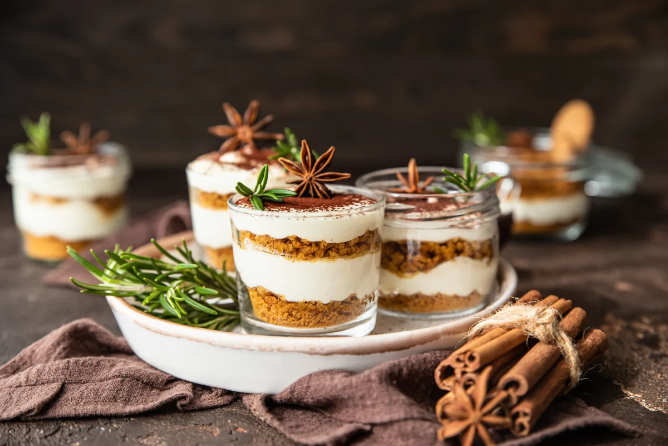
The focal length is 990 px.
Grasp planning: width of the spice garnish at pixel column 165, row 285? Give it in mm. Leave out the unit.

44

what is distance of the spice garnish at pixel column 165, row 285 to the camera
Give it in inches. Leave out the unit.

20.6

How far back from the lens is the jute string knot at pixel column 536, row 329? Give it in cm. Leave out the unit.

47.4

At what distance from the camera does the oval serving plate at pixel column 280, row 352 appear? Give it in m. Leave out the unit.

0.472

